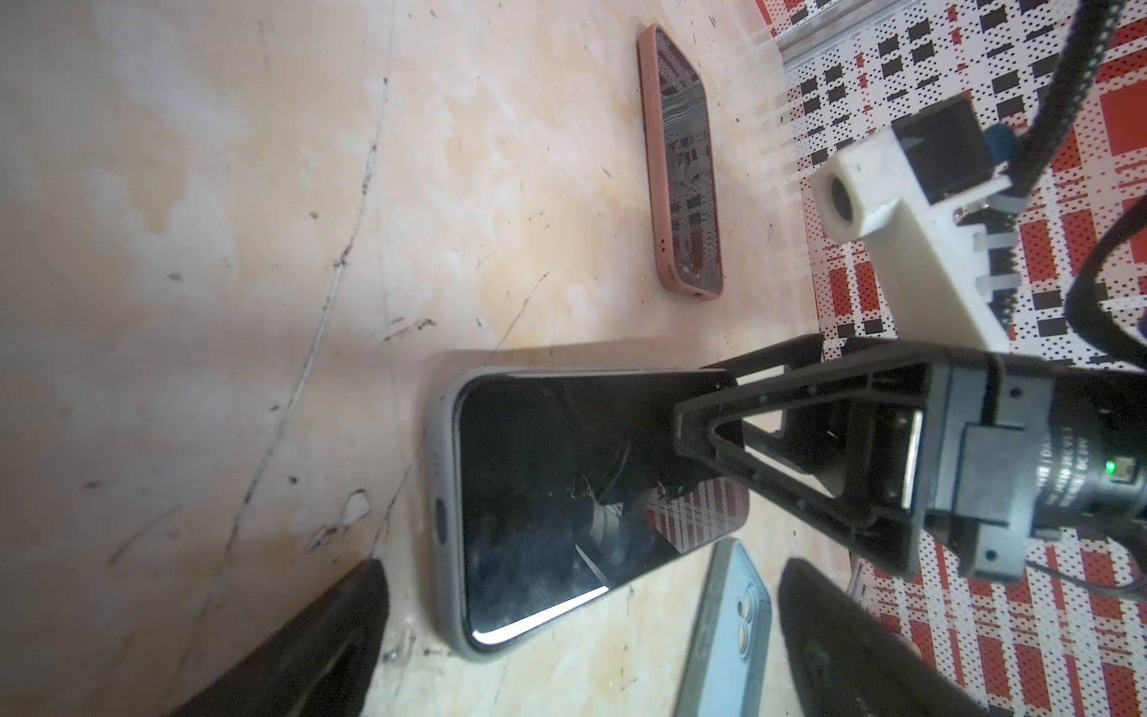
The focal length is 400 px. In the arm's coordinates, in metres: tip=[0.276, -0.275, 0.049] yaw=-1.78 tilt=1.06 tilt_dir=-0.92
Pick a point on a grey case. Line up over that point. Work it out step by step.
Grey case: pixel (444, 496)
Spot straight below the gripper: (497, 569)
Gap right in the picture ≈ -0.016 m
Gap up in the picture ≈ 0.019 m
Picture right, in the arm's axes = (cos(yaw), sin(yaw)) = (cos(-1.78), sin(-1.78)) = (-0.208, -0.978)
Picture up, in the arm's axes = (-sin(yaw), cos(yaw)) = (0.978, -0.208)
Move = gap right × picture right + gap up × picture up = -0.016 × (-0.208, -0.978) + 0.019 × (0.978, -0.208) = (0.022, 0.012) m
Target = tip + move = (0.276, -0.275) + (0.022, 0.012) = (0.298, -0.263) m
Length of the move = √(0.022² + 0.012²) = 0.025 m
Lined up before the move (within 0.02 m)? 0.025 ≥ 0.02, so no
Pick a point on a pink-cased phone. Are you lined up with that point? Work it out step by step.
Pink-cased phone: pixel (683, 168)
Spot straight below the gripper: (497, 569)
Gap right in the picture ≈ 0.119 m
Gap up in the picture ≈ 0.187 m
Picture right, in the arm's axes = (cos(yaw), sin(yaw)) = (cos(-1.78), sin(-1.78)) = (-0.208, -0.978)
Picture up, in the arm's axes = (-sin(yaw), cos(yaw)) = (0.978, -0.208)
Move = gap right × picture right + gap up × picture up = 0.119 × (-0.208, -0.978) + 0.187 × (0.978, -0.208) = (0.158, -0.155) m
Target = tip + move = (0.276, -0.275) + (0.158, -0.155) = (0.434, -0.430) m
Length of the move = √(0.158² + (-0.155)²) = 0.221 m
Lined up (within 0.02 m)? 0.221 ≥ 0.02, so no
